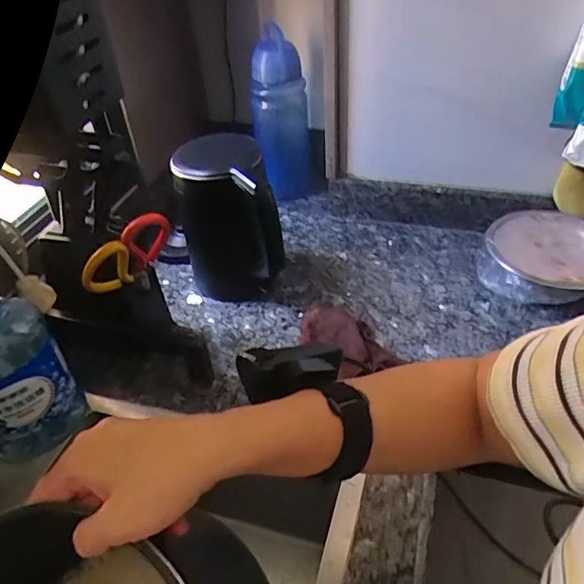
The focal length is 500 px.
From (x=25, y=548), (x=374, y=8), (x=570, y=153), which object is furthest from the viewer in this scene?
(x=374, y=8)

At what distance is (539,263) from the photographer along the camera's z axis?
749mm

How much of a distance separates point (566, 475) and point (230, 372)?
48.2cm

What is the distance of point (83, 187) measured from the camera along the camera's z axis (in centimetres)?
56.7

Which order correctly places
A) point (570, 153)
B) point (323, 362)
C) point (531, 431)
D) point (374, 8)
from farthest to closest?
point (374, 8) > point (570, 153) > point (323, 362) > point (531, 431)

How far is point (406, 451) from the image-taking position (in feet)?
1.182

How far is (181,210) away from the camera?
2.418 feet

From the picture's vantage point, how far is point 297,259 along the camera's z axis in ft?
2.883

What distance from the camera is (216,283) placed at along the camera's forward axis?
0.802m

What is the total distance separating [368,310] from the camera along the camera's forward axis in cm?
77.6

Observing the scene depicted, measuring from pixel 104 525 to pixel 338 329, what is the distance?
47.1 centimetres

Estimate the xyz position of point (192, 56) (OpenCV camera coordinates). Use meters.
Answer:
(-0.198, -0.467, 1.002)

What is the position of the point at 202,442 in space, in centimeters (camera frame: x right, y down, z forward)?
(-5.0, 8.4, 27.9)

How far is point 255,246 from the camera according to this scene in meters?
0.719

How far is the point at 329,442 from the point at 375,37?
2.545 ft

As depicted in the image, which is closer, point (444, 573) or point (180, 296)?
point (180, 296)

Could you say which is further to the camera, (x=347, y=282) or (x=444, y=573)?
(x=444, y=573)

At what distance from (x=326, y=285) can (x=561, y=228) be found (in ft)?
1.254

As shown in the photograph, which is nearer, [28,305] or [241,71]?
[28,305]

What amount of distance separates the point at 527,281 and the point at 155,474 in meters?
0.612

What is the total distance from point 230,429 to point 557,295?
601 millimetres

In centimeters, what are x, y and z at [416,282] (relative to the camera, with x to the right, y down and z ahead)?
(20.1, -1.5, 81.5)

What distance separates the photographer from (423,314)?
76.2 cm
